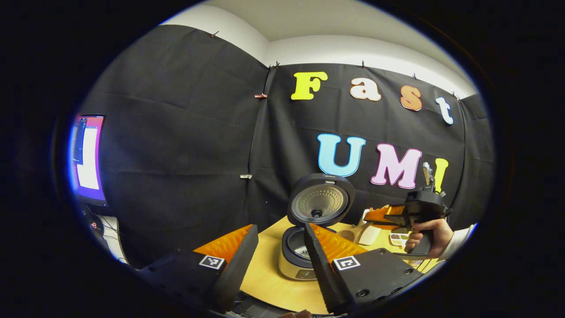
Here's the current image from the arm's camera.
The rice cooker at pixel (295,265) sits 280 mm from the camera.
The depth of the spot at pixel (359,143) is 859 mm.
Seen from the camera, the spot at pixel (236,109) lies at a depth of 897 mm.
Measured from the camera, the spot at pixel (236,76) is 811 mm away.
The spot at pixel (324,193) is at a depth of 460 mm.
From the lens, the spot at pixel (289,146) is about 1061 mm away.
